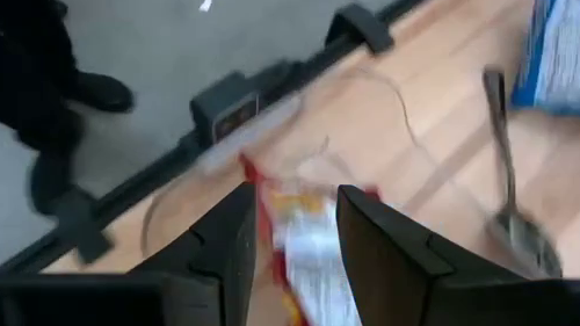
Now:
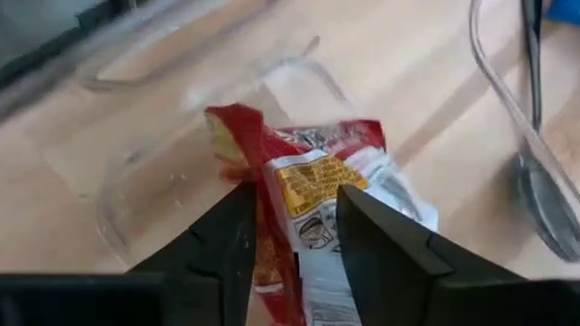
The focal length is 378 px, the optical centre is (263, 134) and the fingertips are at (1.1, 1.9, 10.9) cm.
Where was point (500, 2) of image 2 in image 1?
[470, 98]
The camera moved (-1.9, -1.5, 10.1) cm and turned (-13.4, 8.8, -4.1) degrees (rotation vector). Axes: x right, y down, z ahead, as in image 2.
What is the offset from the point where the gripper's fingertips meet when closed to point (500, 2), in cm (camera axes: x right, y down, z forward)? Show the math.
Match in image 1: (470, 98)
Lens distortion: small
Without the rotation = (470, 98) rotated by (13.4, -8.8, 4.1) degrees = (412, 24)
Parallax in x = 412 - 500 = -88 px
Pixels from centre = 412 - 263 = 149 px
Depth = (focal length * move right - pixels from centre * move ahead) / parallax = (378 * (-1.9) - 149 * 10.1) / (-88) = (-718.2 - 1504.9) / (-88) = -2223.1 / (-88) = 25.3 cm
Right of the camera ~ 16.1 cm
Down from the camera ~ -8.9 cm
From the fingertips = (right, down, depth) - fingertips = (16.1, -8.9, 25.3) - (1.1, 1.9, 10.9) = (15.0, -10.8, 14.4) cm
Would the fingertips close on that exact spot? no
